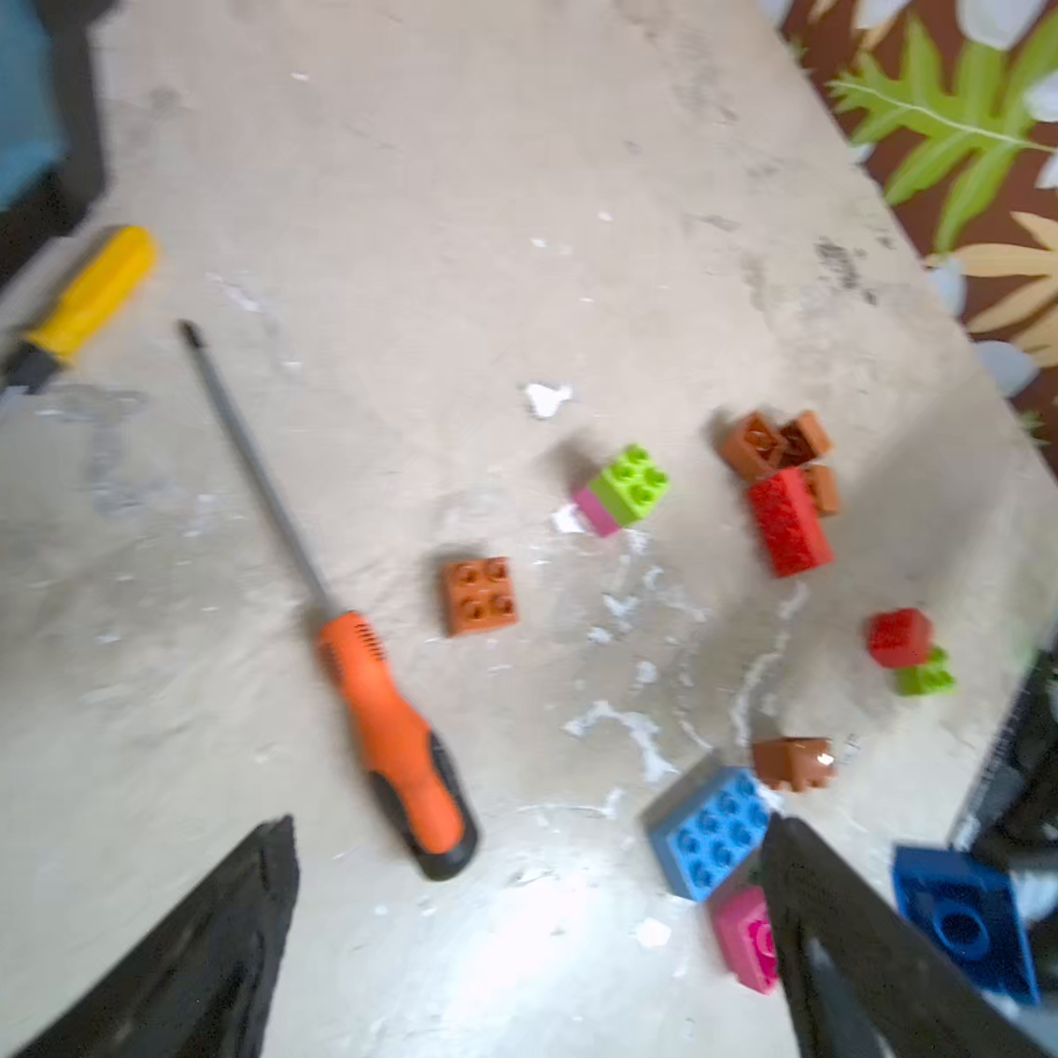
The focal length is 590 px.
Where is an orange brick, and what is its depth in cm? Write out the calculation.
Pixel: (479, 596)
Edges: (470, 559), (484, 631)
Apparent size = sqrt((484 - 470)**2 + (631 - 559)**2) = 73 px
Real size ~ 3.3 cm
Distance = focal length * real size / apparent size = 590 * 3.3 / 73 = 26.7 cm
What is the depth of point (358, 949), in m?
0.24
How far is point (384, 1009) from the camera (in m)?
0.23
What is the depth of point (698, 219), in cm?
48.9
